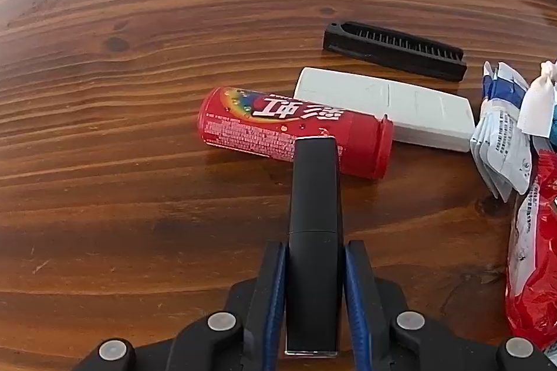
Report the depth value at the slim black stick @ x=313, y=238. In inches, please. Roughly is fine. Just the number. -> 5
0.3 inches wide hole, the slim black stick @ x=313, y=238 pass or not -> No.
